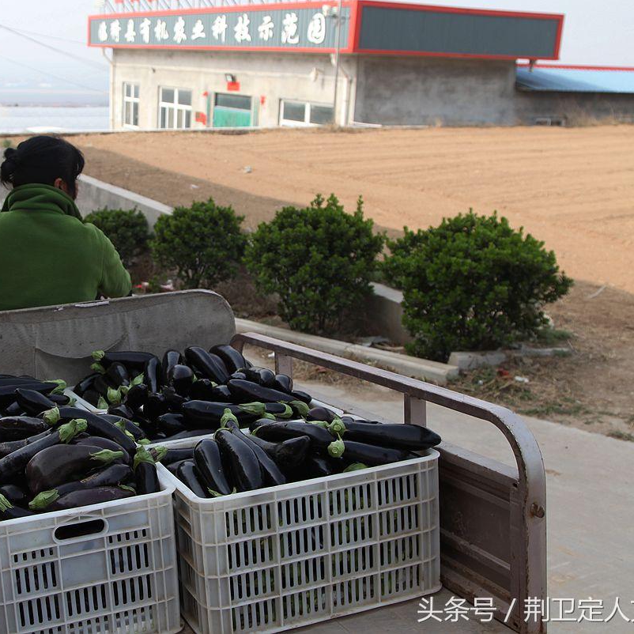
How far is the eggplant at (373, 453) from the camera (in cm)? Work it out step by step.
Edge pixels: (328, 453), (410, 453)
Actual span ≈ 23.5 cm
Span in the image = 410 − 328 = 82 px
Focal length ≈ 880 px
Depth = focal length × actual span ÷ span in the image = 880 × 23.5 ÷ 82 = 252.2 cm
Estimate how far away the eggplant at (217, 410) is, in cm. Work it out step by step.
Edge pixels: (180, 411), (264, 415)
Actual span ≈ 28.4 cm
Span in the image = √((264 − 180)² + (415 − 411)²) = 84 px
Depth = focal length × actual span ÷ span in the image = 880 × 28.4 ÷ 84 = 297.5 cm
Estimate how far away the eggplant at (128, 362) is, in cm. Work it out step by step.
Edge pixels: (92, 355), (157, 357)
Actual span ≈ 26.1 cm
Span in the image = √((157 − 92)² + (357 − 355)²) = 65 px
Depth = focal length × actual span ÷ span in the image = 880 × 26.1 ÷ 65 = 353.4 cm
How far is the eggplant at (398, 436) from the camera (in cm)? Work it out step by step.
Edge pixels: (343, 432), (441, 440)
Actual span ≈ 29.1 cm
Span in the image = √((441 − 343)² + (440 − 432)²) = 98 px
Depth = focal length × actual span ÷ span in the image = 880 × 29.1 ÷ 98 = 261.3 cm
